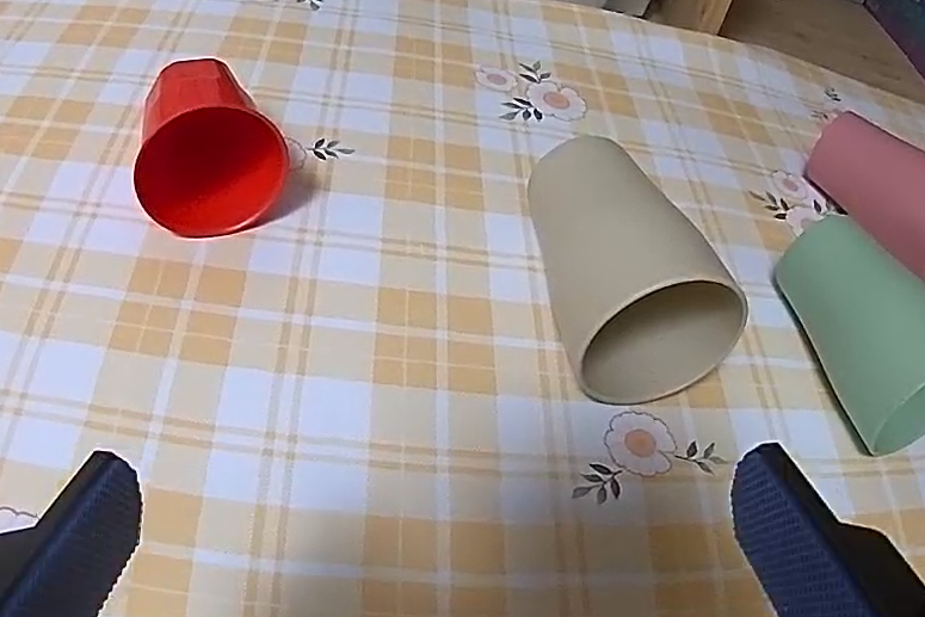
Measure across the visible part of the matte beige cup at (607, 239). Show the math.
Real size ≈ 12.0 cm
Edges: (557, 146), (688, 388)
Size in the image = √((688 - 557)² + (388 - 146)²) = 275 px
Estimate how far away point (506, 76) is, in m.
0.448
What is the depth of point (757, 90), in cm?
50.8
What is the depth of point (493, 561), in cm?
23.7
